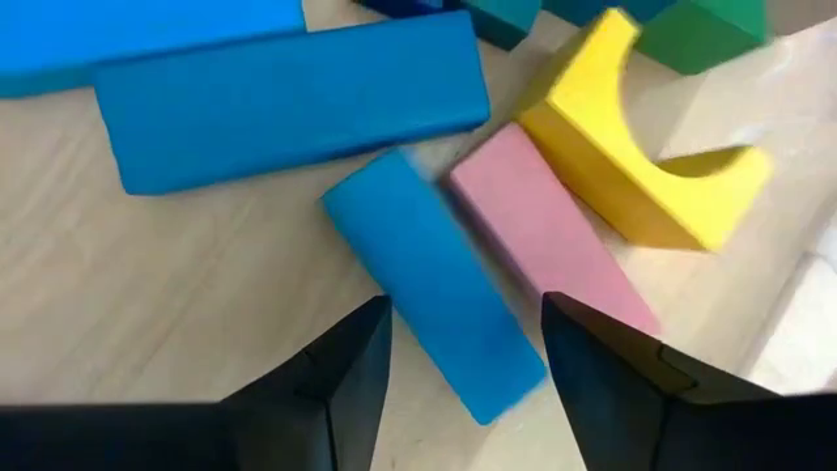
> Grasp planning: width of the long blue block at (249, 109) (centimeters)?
3.0 centimeters
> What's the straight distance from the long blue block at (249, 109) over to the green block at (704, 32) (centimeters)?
11.8 centimeters
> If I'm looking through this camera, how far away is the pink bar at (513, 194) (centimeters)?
10.9 centimeters
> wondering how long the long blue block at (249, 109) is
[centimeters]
8.6 centimeters
